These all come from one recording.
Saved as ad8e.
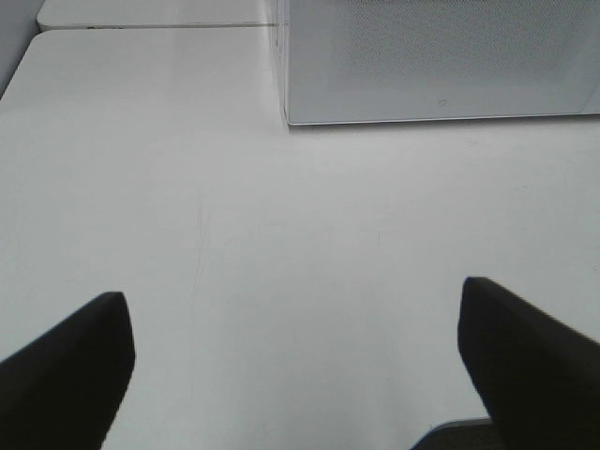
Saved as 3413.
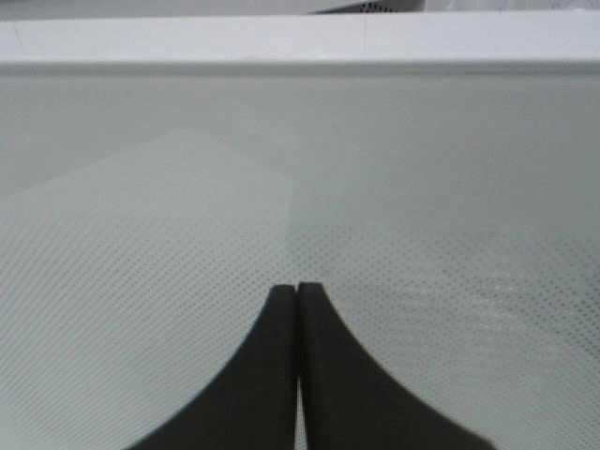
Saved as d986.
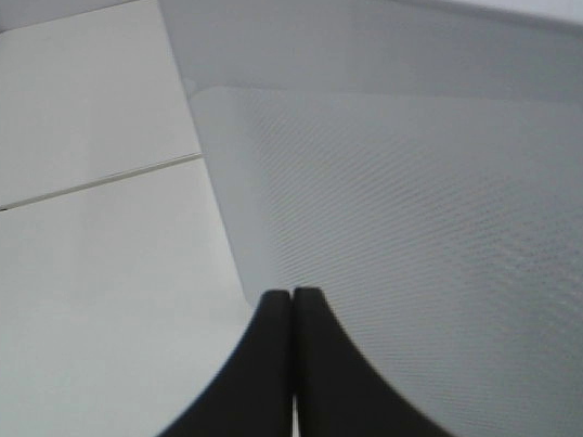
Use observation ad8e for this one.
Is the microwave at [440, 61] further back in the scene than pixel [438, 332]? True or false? True
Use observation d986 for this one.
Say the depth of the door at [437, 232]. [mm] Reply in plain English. The scene depth at the door at [437, 232] is 182 millimeters.
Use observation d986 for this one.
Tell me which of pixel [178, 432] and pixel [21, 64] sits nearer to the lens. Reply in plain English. Measured from the camera, the closer of pixel [178, 432] and pixel [21, 64] is pixel [178, 432].
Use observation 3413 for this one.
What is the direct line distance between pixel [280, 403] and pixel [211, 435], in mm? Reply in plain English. From pixel [280, 403] to pixel [211, 435] it is 12 millimeters.
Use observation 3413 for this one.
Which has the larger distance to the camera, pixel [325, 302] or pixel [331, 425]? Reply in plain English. Of the two, pixel [325, 302] and pixel [331, 425], the farther is pixel [325, 302].
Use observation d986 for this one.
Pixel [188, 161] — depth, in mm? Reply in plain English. Seen from the camera, pixel [188, 161] lies at a depth of 594 millimeters.
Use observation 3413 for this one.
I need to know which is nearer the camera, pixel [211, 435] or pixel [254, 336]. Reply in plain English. Of pixel [211, 435] and pixel [254, 336], nearest the camera position is pixel [211, 435].
